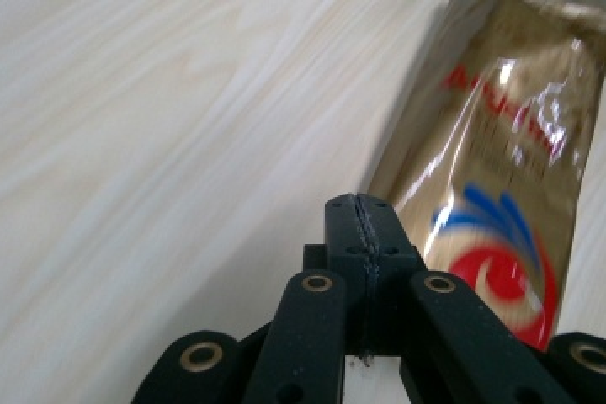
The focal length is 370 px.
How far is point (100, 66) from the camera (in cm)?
16.5
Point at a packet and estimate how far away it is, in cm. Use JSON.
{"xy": [478, 175], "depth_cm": 14.0}
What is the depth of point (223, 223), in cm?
14.7
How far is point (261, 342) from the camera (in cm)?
6.5
